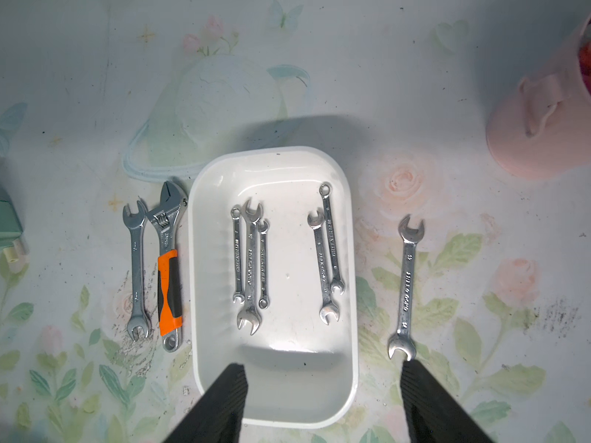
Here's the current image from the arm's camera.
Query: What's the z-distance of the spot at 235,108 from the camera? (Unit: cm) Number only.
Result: 33.6
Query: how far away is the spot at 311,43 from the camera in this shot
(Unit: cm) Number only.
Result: 31.2
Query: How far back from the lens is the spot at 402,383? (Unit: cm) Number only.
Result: 8.8
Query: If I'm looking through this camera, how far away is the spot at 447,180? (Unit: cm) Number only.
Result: 26.3
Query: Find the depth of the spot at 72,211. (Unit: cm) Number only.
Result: 40.0
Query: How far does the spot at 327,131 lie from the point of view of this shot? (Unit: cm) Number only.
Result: 30.1
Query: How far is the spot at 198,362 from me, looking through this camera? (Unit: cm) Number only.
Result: 25.9
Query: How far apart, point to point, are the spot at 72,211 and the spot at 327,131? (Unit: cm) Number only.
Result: 39.2
